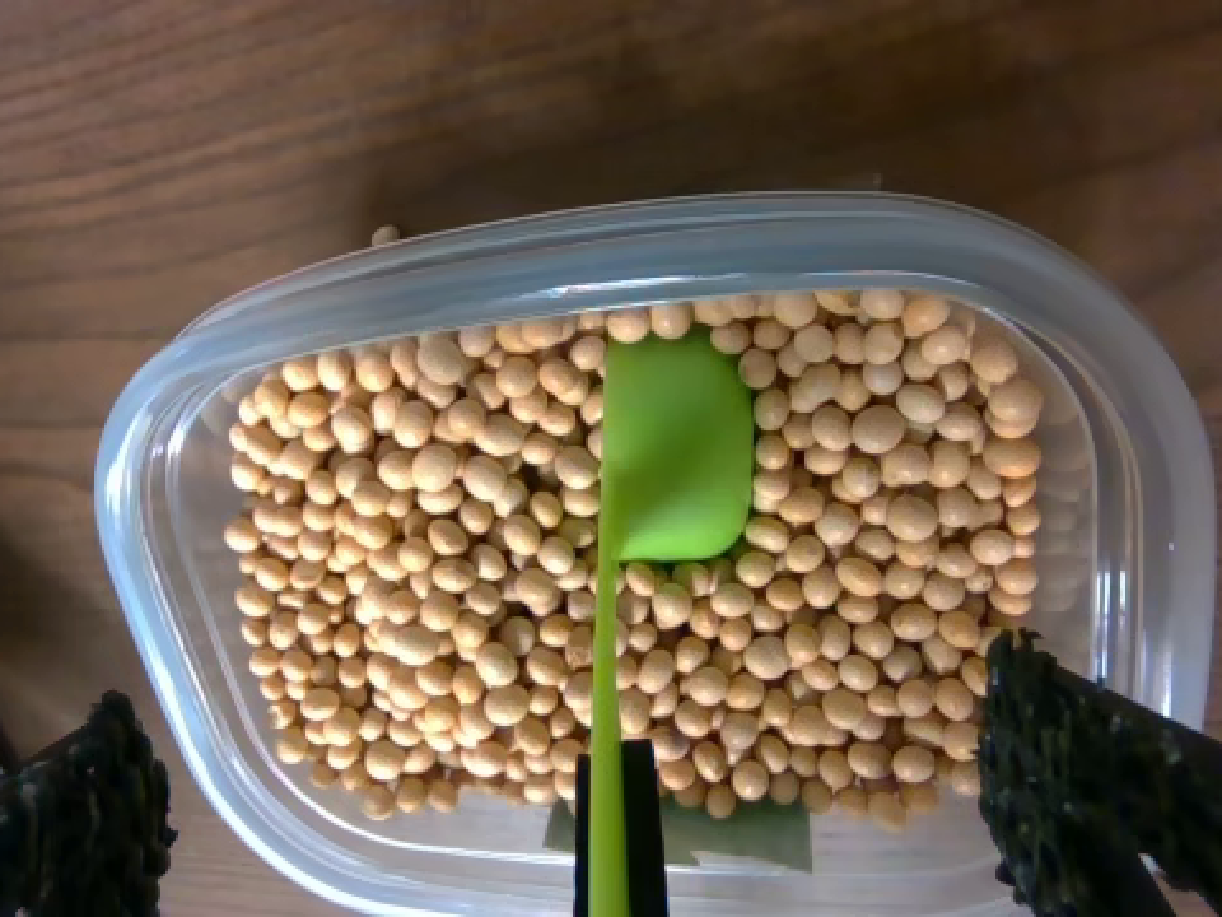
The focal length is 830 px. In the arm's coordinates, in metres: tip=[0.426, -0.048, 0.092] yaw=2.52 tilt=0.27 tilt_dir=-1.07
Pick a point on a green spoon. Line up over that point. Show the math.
Green spoon: at (675, 505)
Where the gripper would land: (613, 569)
Gap right in the image ≈ 0.010 m
Gap up in the image ≈ 0.014 m
Image right, in the arm's axes = (cos(yaw), sin(yaw)) = (cos(2.52), sin(2.52)) = (-0.813, 0.582)
Image up, in the arm's axes = (-sin(yaw), cos(yaw)) = (-0.582, -0.813)
Move = gap right × image right + gap up × image up = 0.010 × (-0.813, 0.582) + 0.014 × (-0.582, -0.813) = (-0.016, -0.006) m
Target = tip + move = (0.426, -0.048) + (-0.016, -0.006) = (0.410, -0.054) m
Length of the move = √((-0.016)² + (-0.006)²) = 0.017 m
Lined up before the move (within 0.02 m)? 0.017 < 0.02, so yes
